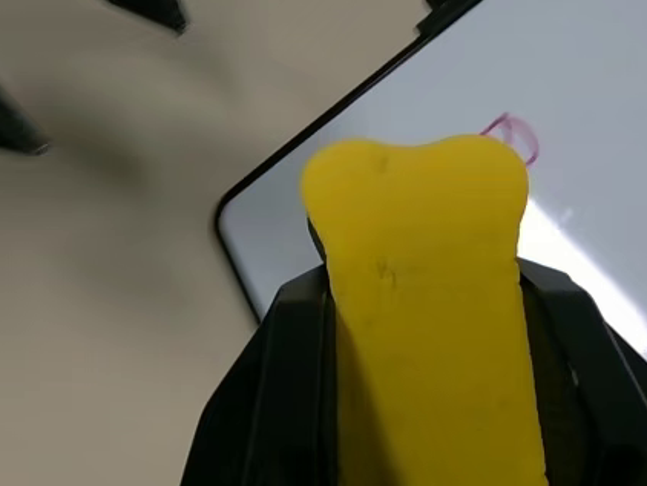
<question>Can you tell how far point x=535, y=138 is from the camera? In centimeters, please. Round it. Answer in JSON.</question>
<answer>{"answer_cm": 17}</answer>
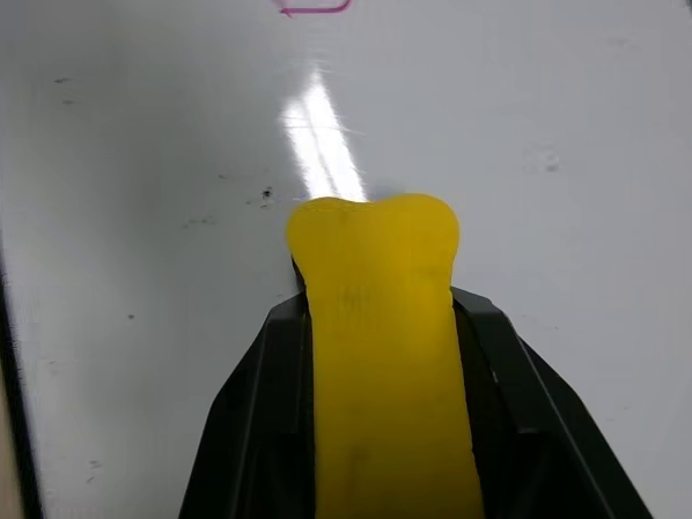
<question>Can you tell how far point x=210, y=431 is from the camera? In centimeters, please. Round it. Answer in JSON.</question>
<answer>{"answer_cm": 6}</answer>
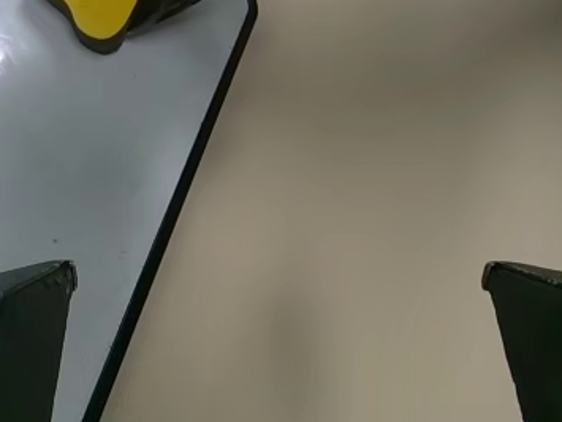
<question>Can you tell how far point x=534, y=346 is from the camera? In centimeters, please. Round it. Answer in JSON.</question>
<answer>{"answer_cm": 9}</answer>
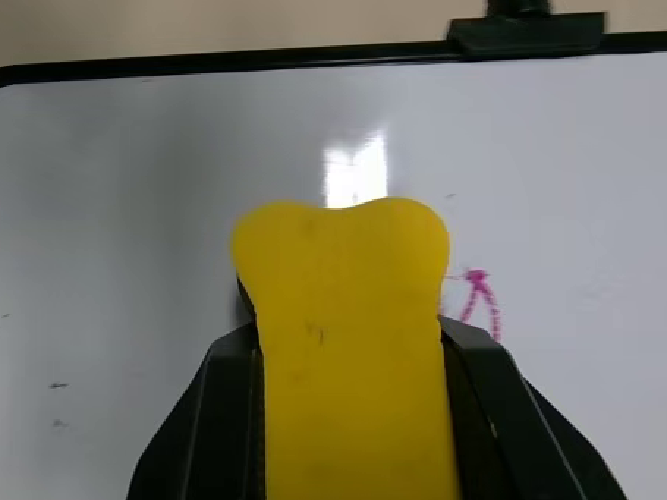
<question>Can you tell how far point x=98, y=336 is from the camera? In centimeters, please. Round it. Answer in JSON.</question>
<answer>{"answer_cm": 11}</answer>
